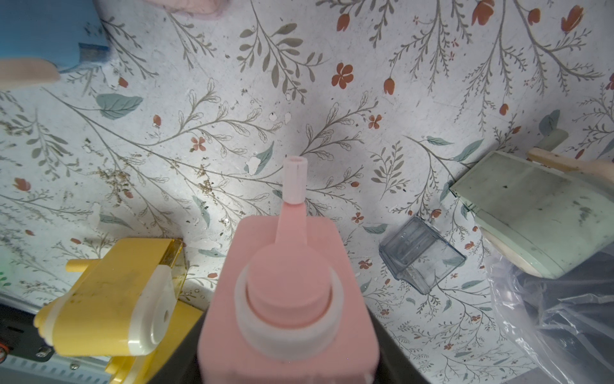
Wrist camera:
1. The surface at (x=118, y=108) from the surface at (x=210, y=51), distance? I need it in mm.
about 79 mm
2. The surface at (x=210, y=51) is how far from the camera? I need it in mm.
about 145 mm
3. How far from the camera would you say the surface at (x=397, y=158) is? I need it in mm.
about 194 mm
4. Please report the distance between the lens and the surface at (x=53, y=305). I need it in mm.
about 152 mm
5. Find the real distance, not the image one, between the surface at (x=540, y=95) and the surface at (x=53, y=305). I need it in mm.
about 408 mm
6. Estimate the real-world distance between the surface at (x=179, y=79) and the surface at (x=397, y=158). I need it in mm.
about 185 mm
7. Find the distance between the surface at (x=179, y=79) and the camera. I need it in mm.
about 151 mm
